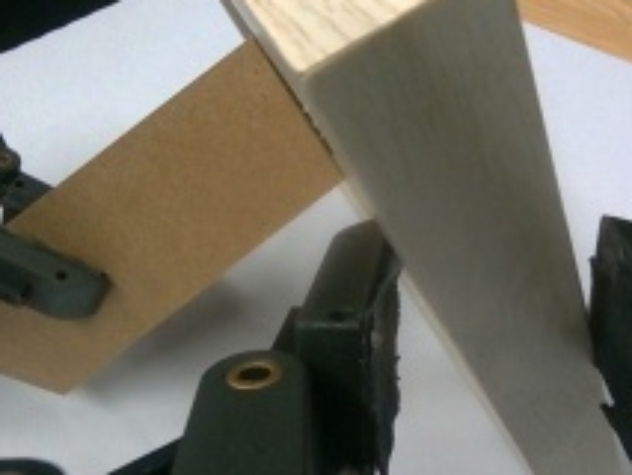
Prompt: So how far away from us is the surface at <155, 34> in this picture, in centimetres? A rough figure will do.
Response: Close to 51 centimetres.

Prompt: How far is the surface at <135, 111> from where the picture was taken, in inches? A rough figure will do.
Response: It's roughly 17 inches from the lens.

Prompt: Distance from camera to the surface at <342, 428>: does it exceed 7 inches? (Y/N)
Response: N

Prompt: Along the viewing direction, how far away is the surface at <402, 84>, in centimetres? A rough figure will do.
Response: That's 6 centimetres.

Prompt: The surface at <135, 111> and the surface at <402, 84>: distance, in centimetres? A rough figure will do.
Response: I'd say 40 centimetres.

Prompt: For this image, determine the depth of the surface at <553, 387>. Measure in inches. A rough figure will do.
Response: It's 4 inches away.

